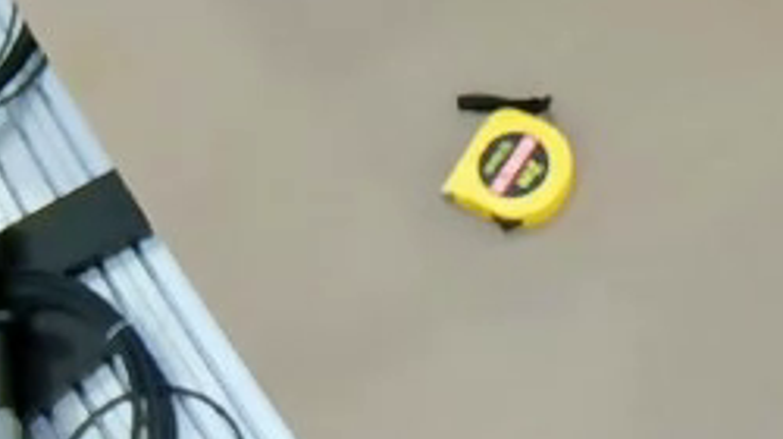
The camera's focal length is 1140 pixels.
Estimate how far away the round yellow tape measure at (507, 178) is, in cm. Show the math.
True size ≈ 7.0 cm
Edges: (505, 227), (511, 102)
Size in pixels = sqrt((511 - 505)^2 + (227 - 102)^2) = 125 px
Distance = focal length * true size / size in pixels = 1140 * 7.0 / 125 = 63.8 cm
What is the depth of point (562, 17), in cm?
67.4
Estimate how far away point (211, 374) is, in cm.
80.5
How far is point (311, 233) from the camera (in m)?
0.662
